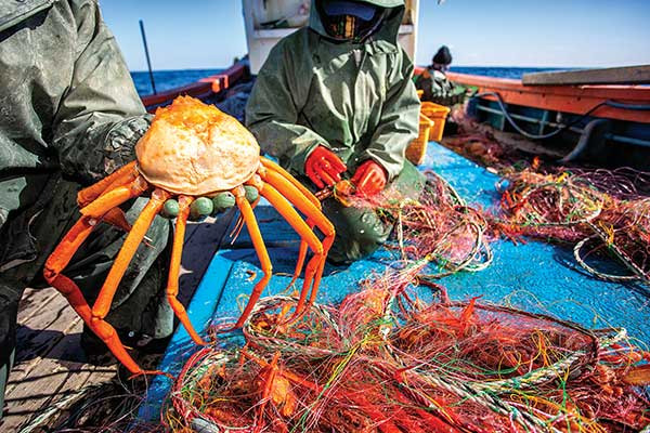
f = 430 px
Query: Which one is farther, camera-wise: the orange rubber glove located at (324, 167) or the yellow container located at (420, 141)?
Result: The yellow container is further.
